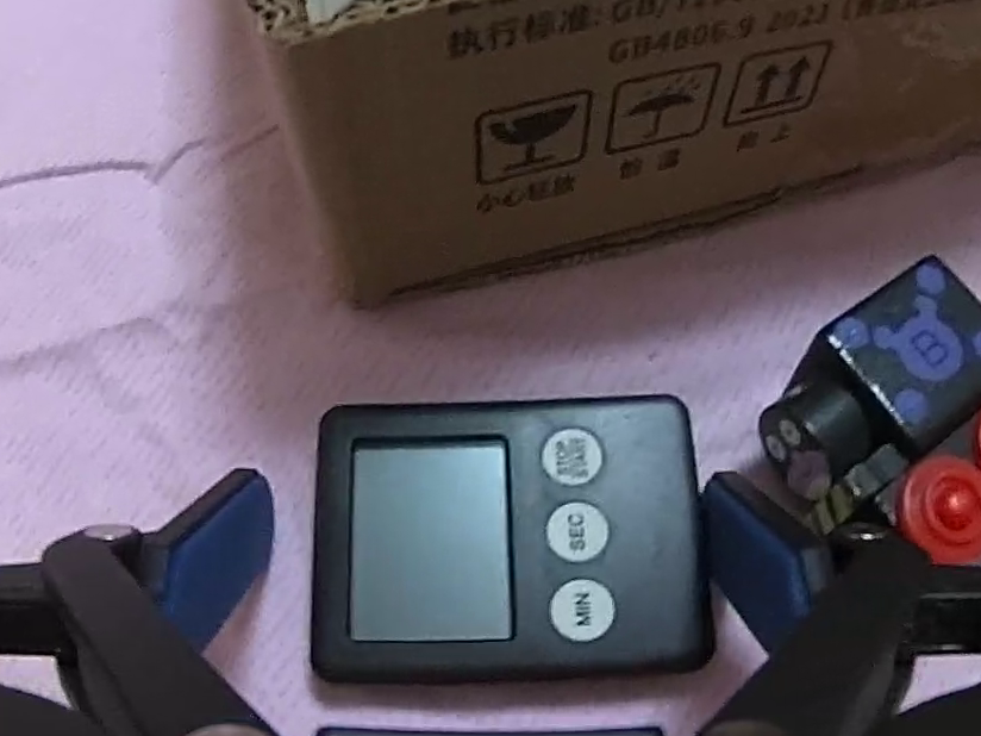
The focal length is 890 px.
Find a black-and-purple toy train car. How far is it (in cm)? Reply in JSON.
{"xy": [885, 387], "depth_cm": 14.0}
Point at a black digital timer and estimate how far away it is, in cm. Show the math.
Position in the image: (508, 538)
Edge pixels: (314, 546), (700, 534)
Size in the image = √((700 − 314)² + (546 − 534)²) = 386 px
Actual size ≈ 6.4 cm
Depth = focal length × actual size / size in the image = 890 × 6.4 / 386 = 14.8 cm
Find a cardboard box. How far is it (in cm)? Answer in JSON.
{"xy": [737, 70], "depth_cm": 14.9}
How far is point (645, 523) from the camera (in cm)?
14.0
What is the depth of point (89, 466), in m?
0.160
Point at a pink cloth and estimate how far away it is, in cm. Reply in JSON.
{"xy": [22, 189], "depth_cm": 19.6}
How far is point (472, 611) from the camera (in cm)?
13.4
